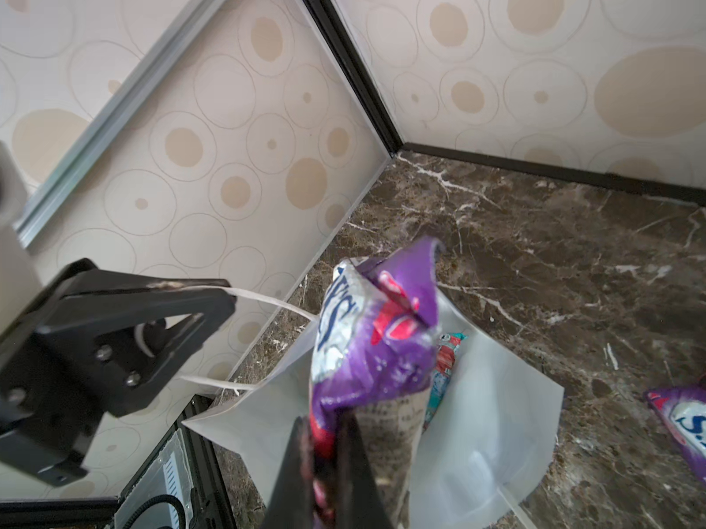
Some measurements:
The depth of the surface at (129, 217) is 45.6 cm.
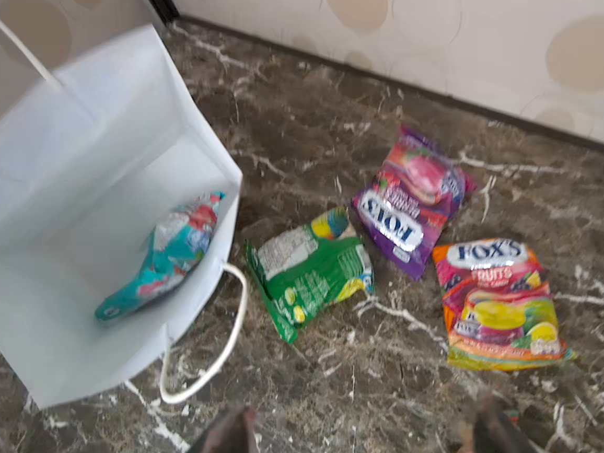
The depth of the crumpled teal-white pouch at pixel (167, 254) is 34.0 cm.
